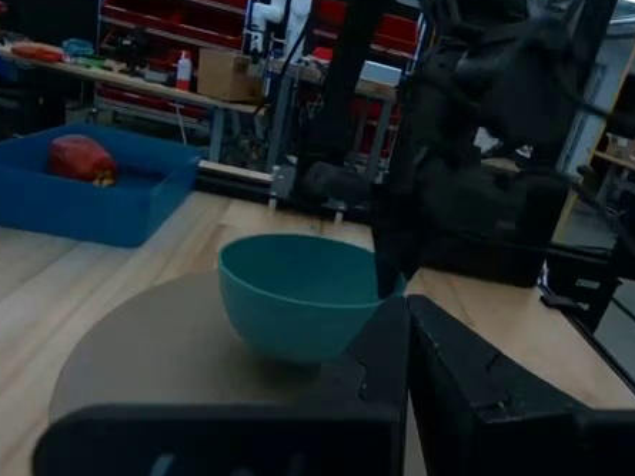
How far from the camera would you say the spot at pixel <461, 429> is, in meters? 0.063 m
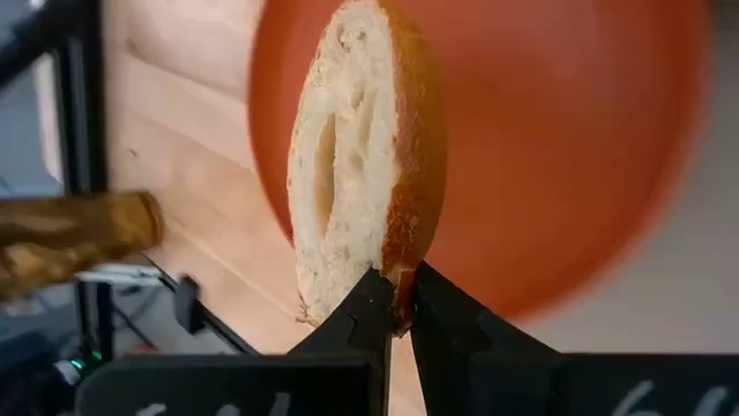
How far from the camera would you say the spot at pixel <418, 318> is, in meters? 0.091 m
